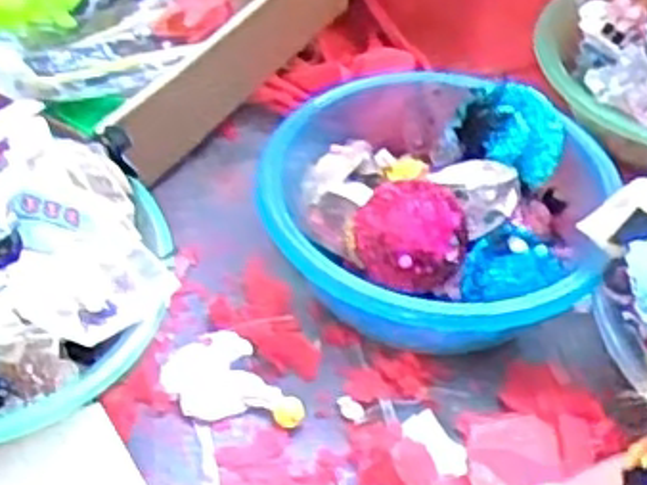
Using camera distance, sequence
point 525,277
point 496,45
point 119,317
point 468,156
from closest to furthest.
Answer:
point 119,317, point 525,277, point 468,156, point 496,45

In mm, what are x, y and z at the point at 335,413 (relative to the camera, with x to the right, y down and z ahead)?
(7, 102, 639)

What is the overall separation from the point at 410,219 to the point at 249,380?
13.7cm

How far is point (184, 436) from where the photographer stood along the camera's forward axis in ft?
2.037

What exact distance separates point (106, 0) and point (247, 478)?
1.384ft

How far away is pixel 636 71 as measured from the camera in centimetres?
79.0

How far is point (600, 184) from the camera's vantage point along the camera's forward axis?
28.46 inches

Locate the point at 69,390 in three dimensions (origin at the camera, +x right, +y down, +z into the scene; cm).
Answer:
(-13.4, 7.8, 55.9)

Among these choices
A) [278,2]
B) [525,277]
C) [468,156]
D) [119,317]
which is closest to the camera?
[119,317]

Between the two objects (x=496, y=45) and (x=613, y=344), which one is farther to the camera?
(x=496, y=45)

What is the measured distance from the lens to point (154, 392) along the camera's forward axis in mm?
634

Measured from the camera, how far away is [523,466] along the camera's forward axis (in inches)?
22.99

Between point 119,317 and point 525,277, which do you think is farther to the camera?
point 525,277

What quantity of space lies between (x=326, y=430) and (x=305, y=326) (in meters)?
0.078

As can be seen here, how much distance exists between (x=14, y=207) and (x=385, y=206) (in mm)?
218

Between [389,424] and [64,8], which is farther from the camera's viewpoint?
[64,8]

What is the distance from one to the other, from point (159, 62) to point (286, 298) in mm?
229

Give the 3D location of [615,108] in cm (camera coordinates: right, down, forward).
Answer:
(21.0, -9.6, 77.6)

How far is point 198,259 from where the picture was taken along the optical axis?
28.99 inches

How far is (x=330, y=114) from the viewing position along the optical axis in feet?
2.460

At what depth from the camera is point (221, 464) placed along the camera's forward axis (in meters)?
0.609

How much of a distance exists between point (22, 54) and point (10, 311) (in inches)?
10.80

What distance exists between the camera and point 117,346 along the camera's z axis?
1.884 feet
